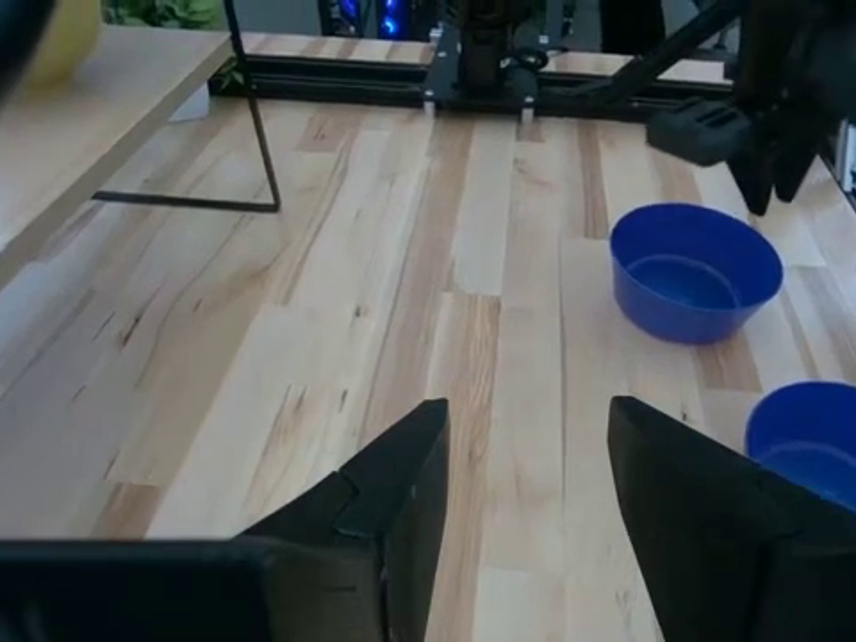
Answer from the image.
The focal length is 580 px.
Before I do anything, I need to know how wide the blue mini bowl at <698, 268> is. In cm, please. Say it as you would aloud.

twelve centimetres

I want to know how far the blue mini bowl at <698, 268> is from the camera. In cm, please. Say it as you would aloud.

forty-seven centimetres

